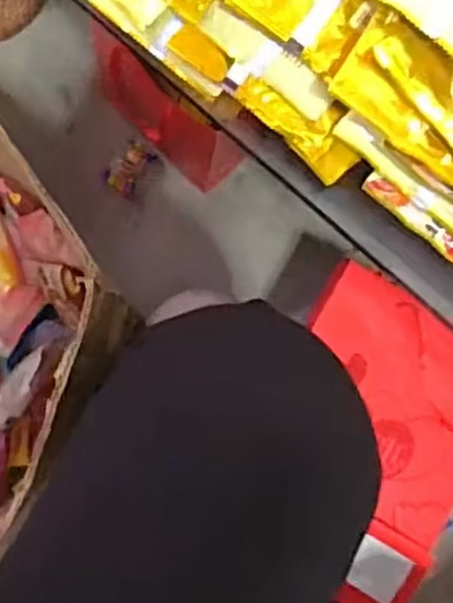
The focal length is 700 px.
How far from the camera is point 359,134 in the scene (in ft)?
1.258

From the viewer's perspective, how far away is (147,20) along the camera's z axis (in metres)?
0.385

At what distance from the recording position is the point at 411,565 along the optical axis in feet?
2.231

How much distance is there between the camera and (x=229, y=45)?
1.242 feet

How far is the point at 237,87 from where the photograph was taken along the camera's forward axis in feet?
1.259

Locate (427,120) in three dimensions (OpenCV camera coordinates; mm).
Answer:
(100, -92, 357)

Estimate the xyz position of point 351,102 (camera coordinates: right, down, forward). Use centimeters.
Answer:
(6.1, -9.9, 34.5)

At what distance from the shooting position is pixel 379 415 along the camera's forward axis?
683 millimetres

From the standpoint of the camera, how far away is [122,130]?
85.7cm

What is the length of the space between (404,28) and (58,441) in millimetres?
302

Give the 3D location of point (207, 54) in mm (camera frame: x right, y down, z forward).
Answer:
(-10, -140, 384)

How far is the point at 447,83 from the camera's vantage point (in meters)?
0.360

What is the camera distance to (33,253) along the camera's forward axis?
2.418 feet

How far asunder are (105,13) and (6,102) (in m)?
0.542
